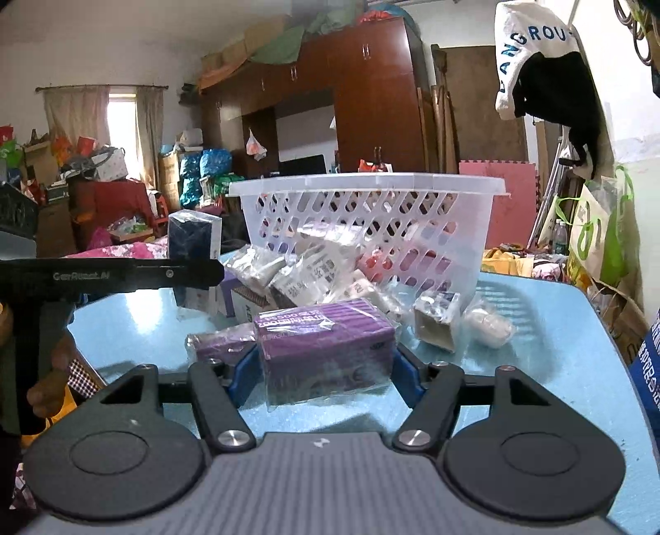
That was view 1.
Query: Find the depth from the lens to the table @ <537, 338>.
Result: ~0.2 m
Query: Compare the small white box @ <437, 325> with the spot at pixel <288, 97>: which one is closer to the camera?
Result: The small white box @ <437, 325>
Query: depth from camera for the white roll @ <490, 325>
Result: ~0.2 m
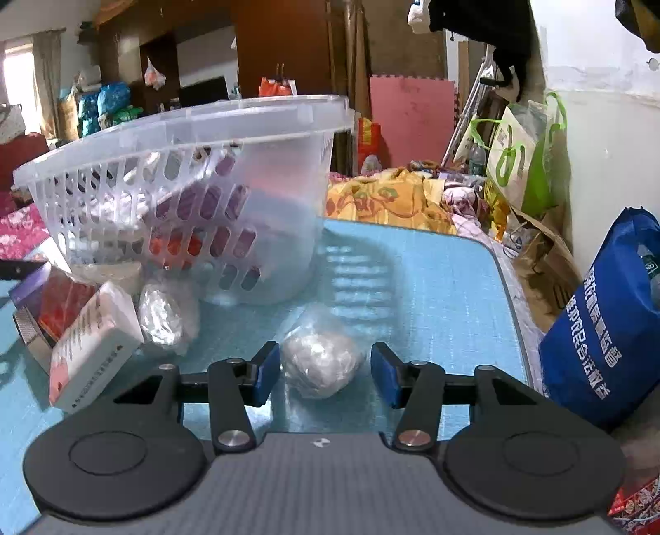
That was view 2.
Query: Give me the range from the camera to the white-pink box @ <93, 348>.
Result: ~0.1 m
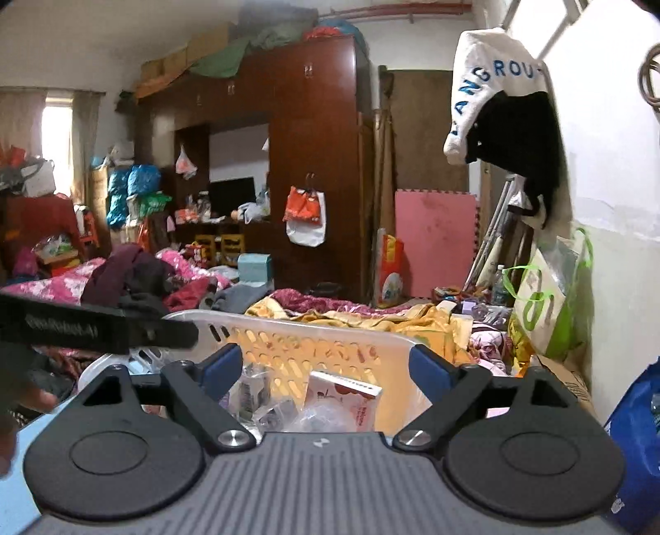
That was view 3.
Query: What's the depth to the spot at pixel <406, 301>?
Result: ~2.7 m
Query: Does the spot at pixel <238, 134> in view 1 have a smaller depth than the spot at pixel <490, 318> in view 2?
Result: No
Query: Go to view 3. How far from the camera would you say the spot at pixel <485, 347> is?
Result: ~0.9 m
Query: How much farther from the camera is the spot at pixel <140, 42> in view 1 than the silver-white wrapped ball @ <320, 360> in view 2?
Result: 2.4 m
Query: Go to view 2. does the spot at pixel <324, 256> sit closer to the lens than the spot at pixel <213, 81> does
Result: Yes
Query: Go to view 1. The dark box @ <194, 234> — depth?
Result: ~0.2 m
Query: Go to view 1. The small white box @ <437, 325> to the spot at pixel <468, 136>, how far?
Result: ~2.8 m
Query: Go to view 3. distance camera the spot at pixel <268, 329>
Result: ~0.3 m
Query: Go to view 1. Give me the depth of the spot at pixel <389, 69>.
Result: ~2.1 m
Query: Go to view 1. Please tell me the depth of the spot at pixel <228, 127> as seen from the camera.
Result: ~3.2 m
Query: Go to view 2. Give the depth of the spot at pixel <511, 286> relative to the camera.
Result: ~0.7 m
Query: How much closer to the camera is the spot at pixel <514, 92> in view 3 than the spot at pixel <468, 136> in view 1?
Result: 1.5 m
